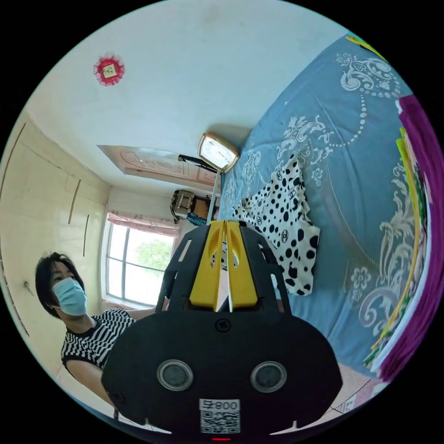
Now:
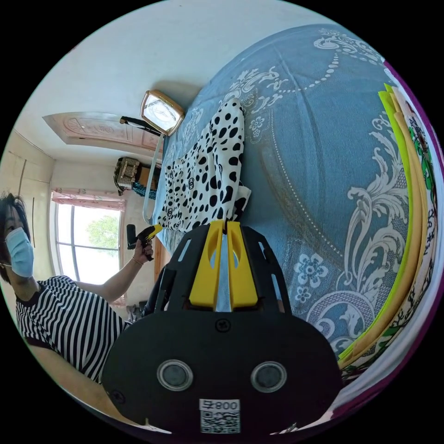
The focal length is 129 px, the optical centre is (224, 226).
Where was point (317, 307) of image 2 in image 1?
[366, 302]
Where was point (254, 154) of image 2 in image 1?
[318, 200]
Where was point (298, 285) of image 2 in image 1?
[354, 289]
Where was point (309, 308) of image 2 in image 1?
[361, 304]
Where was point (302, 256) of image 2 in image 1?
[356, 269]
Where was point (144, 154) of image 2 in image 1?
[199, 188]
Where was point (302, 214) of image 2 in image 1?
[354, 242]
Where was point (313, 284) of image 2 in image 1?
[363, 287]
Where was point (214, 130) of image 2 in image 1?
[284, 178]
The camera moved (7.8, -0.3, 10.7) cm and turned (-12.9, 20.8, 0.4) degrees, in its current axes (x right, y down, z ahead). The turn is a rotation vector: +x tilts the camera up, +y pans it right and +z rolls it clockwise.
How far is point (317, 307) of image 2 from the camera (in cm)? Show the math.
Same point in image 1: (366, 302)
Lens distortion: too large to triangulate
Depth ≈ 11.1 cm
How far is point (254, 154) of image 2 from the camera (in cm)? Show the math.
Same point in image 1: (318, 200)
Lens distortion: too large to triangulate
Depth ≈ 22.0 cm
